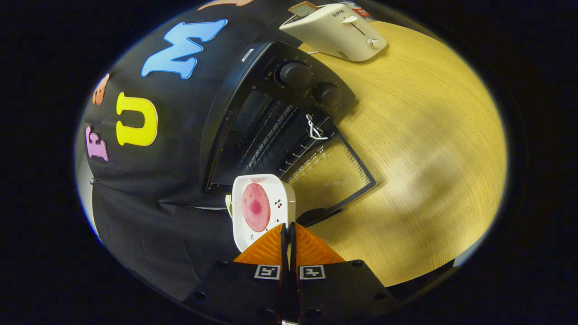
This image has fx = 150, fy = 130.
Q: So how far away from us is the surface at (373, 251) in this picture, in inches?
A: 6.1 inches.
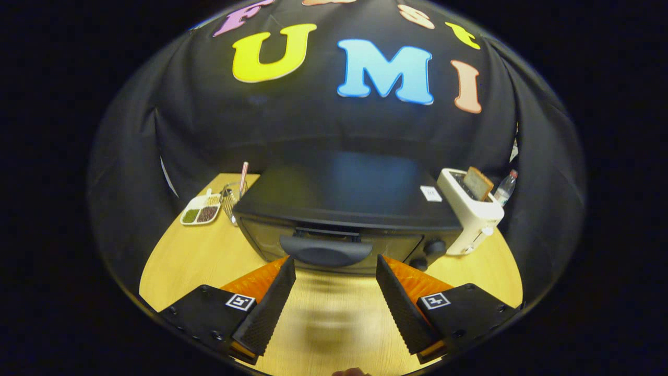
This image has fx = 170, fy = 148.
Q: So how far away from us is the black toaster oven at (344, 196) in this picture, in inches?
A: 8.7 inches.
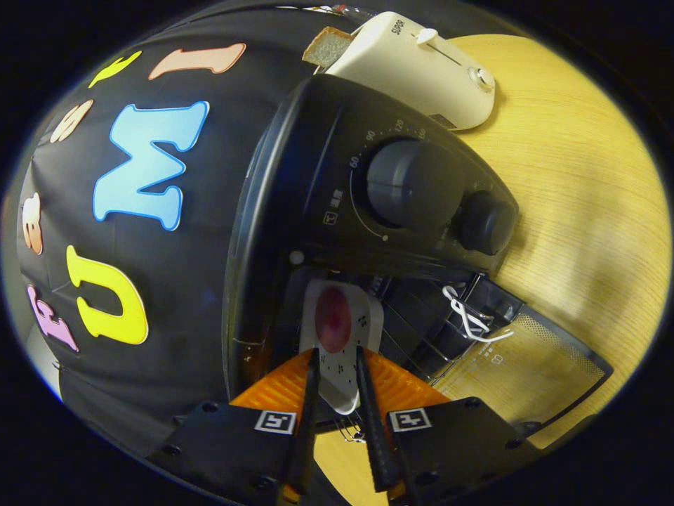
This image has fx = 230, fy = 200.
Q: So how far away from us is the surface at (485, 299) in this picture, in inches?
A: 5.1 inches.
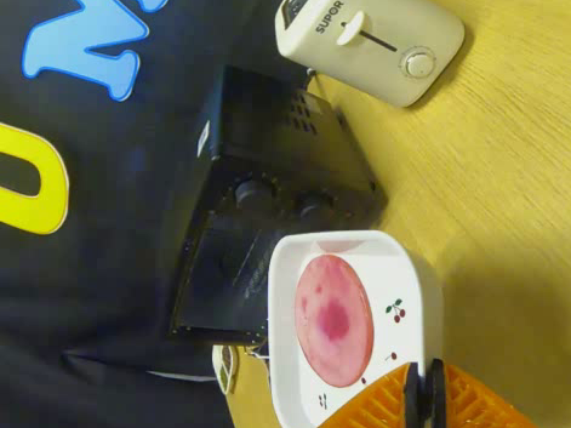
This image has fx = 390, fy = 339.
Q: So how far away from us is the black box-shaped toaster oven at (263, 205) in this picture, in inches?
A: 14.0 inches.
